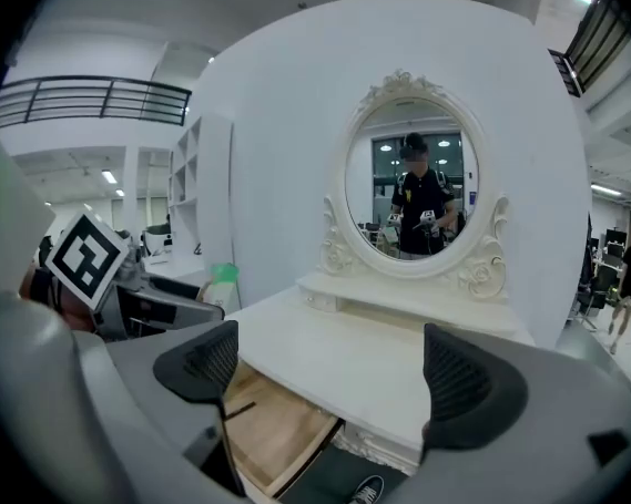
I'm trying to figure out if the spot at (217, 151) or the spot at (329, 257) is closer to the camera. Which? -> The spot at (329, 257)
Estimate the depth separation of the spot at (247, 197) relative to the spot at (314, 277). Spell it out. -> Three hundred eighty-two millimetres
the depth at the spot at (439, 164)? Spell it out. -> Four hundred thirty millimetres
Report the depth value at the spot at (177, 292). Spell it out. -> Two hundred twenty-two millimetres
Camera distance of the spot at (451, 283)? Spell it out. -> Four hundred forty-two millimetres
If I drew a straight line from the spot at (314, 277) to the spot at (451, 283), how long would it be? Spell it out. -> Five hundred fourteen millimetres
